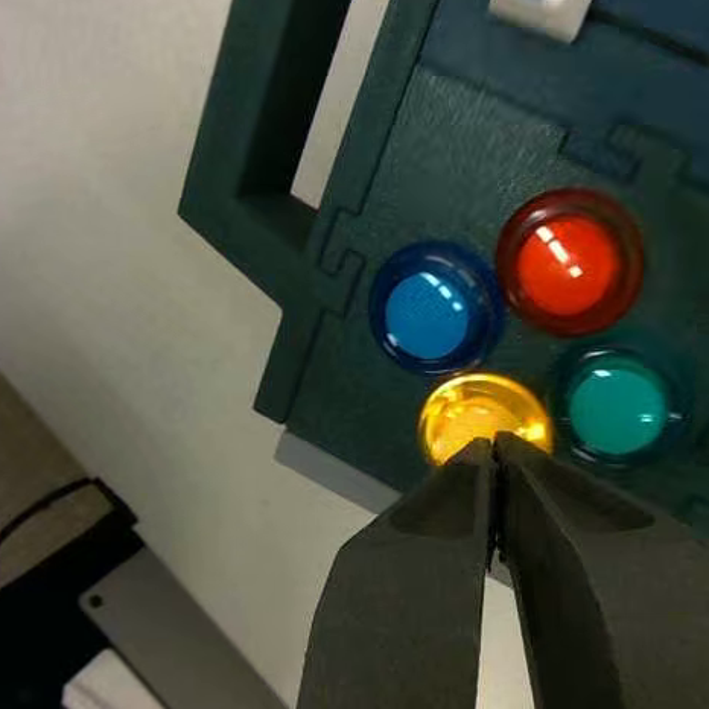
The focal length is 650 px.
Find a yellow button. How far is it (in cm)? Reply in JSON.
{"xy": [484, 414], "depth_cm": 15.3}
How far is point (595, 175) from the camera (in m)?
0.139
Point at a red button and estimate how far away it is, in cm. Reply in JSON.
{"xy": [568, 262], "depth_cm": 13.8}
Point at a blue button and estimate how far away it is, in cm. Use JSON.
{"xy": [435, 308], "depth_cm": 14.8}
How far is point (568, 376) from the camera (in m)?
0.147
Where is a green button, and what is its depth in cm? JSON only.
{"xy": [618, 403], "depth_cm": 14.2}
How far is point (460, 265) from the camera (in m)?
0.148
